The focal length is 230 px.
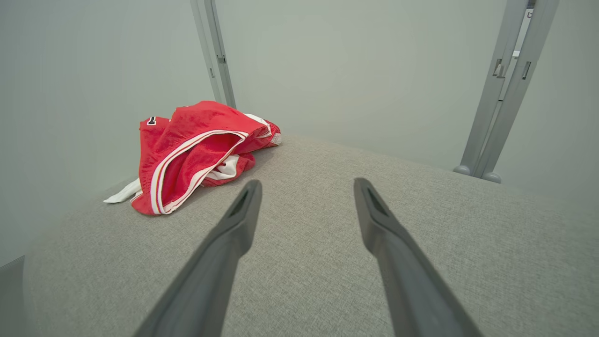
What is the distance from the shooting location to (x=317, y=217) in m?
0.279

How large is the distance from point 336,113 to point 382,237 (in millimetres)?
744

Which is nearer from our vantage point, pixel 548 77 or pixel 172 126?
pixel 172 126

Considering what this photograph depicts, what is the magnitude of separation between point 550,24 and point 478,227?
1.506 ft

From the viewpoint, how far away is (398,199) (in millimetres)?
299

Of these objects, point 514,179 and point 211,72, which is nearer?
point 514,179

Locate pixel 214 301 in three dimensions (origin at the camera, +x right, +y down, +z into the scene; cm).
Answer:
(-2.3, 3.6, 6.1)

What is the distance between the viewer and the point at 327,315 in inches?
7.26

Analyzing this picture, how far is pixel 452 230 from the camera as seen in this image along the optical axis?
9.69 inches

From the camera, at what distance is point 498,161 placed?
0.551m

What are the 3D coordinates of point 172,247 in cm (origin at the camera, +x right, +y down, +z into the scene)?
(-14.7, 9.2, 26.5)

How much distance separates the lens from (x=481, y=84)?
0.508 m

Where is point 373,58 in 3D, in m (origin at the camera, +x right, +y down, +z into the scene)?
(0.205, -0.303, 0.636)

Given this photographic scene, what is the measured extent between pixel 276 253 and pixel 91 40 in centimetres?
85.0

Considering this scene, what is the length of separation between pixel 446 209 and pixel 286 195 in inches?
7.88

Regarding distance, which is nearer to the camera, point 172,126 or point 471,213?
point 471,213

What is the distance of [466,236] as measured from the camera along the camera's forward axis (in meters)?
0.237

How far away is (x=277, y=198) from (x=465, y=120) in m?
0.524

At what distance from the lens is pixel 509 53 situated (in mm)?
458

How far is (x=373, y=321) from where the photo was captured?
0.177 metres

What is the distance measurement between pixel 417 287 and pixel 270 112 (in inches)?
38.81

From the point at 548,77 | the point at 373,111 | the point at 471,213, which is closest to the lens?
the point at 471,213

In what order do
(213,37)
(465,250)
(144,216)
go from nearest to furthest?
1. (465,250)
2. (144,216)
3. (213,37)
